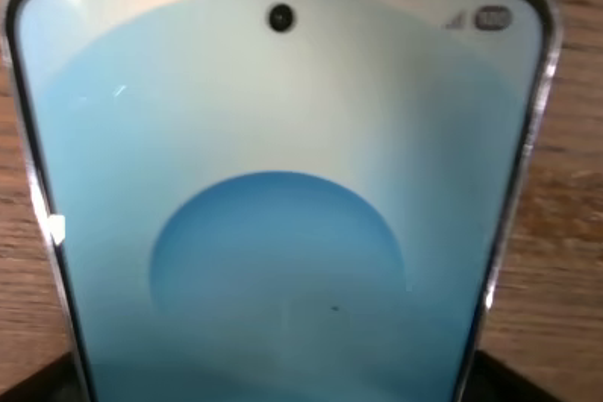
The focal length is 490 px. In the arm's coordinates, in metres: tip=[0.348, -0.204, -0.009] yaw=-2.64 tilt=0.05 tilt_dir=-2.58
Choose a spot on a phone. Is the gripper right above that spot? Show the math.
Phone: pixel (282, 116)
Spot straight below the gripper: (276, 375)
Error right in the image ~ 0.001 m
Error up in the image ~ 0.053 m
Image right, in the arm's axes = (cos(yaw), sin(yaw)) = (cos(-2.64), sin(-2.64)) = (-0.877, -0.481)
Image up, in the arm's axes = (-sin(yaw), cos(yaw)) = (0.481, -0.877)
Move = error right * image right + error up * image up = 0.001 * (-0.877, -0.481) + 0.053 * (0.481, -0.877) = (0.025, -0.047) m
Target = tip + move = (0.348, -0.204) + (0.025, -0.047) = (0.373, -0.251) m
Distance to move = sqrt(0.025**2 + (-0.047)**2) = 0.053 m
Lined up (within 0.02 m)? 0.053 >= 0.02, so no
